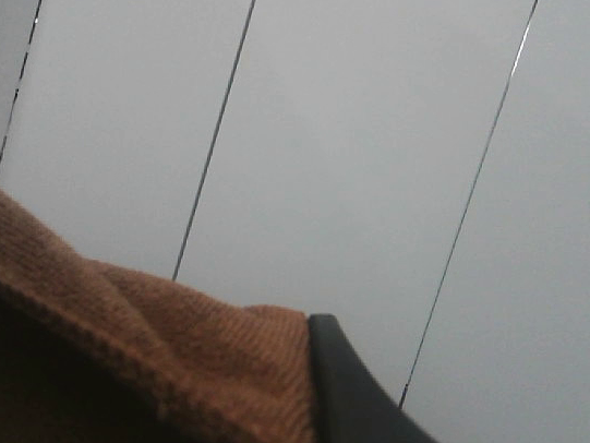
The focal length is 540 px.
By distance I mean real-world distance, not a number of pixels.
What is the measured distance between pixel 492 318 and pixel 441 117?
0.851 ft

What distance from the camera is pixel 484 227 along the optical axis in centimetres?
67.6

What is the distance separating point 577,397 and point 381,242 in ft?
0.991

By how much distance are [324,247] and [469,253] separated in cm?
18.5

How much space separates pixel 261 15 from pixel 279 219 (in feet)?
0.893

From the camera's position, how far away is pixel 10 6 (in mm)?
810

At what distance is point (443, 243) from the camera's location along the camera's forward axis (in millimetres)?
692

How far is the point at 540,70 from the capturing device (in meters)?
0.645

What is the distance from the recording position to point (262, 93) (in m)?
0.733

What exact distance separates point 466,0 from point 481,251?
307mm

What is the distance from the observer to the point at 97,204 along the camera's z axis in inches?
31.92

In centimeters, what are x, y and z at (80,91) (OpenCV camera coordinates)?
(-31.1, -18.9, 79.8)

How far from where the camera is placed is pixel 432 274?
0.700 m

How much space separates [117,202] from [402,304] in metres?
0.433

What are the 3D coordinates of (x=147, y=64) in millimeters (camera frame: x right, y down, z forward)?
(-207, -220, 771)

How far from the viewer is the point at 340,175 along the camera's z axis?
71.5cm

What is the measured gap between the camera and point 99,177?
0.806m

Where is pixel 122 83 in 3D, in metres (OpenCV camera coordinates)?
(-0.245, -0.197, 0.782)
